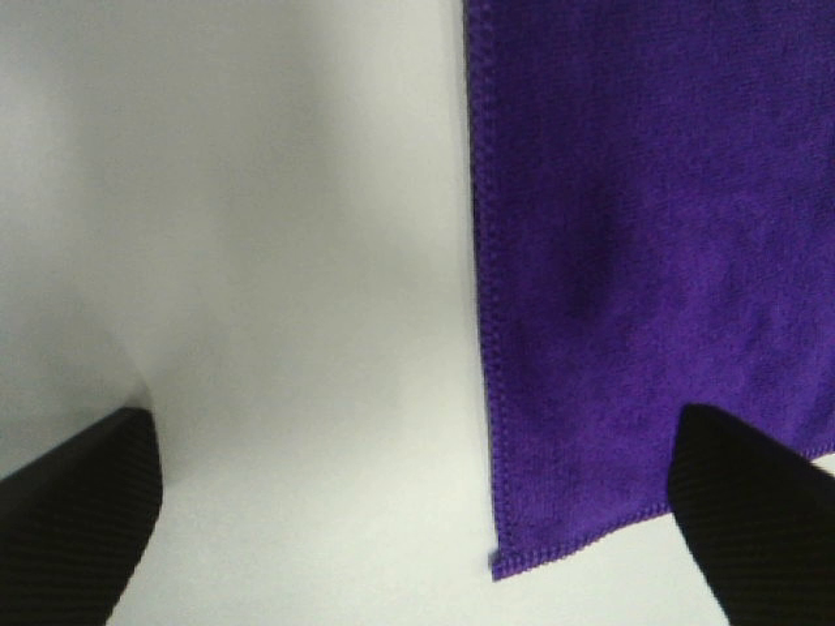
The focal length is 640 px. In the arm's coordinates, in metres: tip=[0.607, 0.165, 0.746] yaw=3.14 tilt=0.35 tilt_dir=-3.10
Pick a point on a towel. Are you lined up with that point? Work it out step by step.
Towel: at (638, 249)
Spot straight below the gripper: (381, 401)
Offset right in the image ≈ 0.062 m
Offset up in the image ≈ 0.028 m
Image right, in the arm's axes = (cos(yaw), sin(yaw)) = (cos(3.14), sin(3.14)) = (-1.000, 0.002)
Image up, in the arm's axes = (-sin(yaw), cos(yaw)) = (-0.002, -1.000)
Move = offset right · image right + offset up · image up = 0.062 · (-1.000, 0.002) + 0.028 · (-0.002, -1.000) = (-0.062, -0.028) m
Target = tip + move = (0.607, 0.165) + (-0.062, -0.028) = (0.545, 0.137) m
Length of the move = √((-0.062)² + (-0.028)²) = 0.068 m
Lined up (within 0.02 m)? 0.068 ≥ 0.02, so no
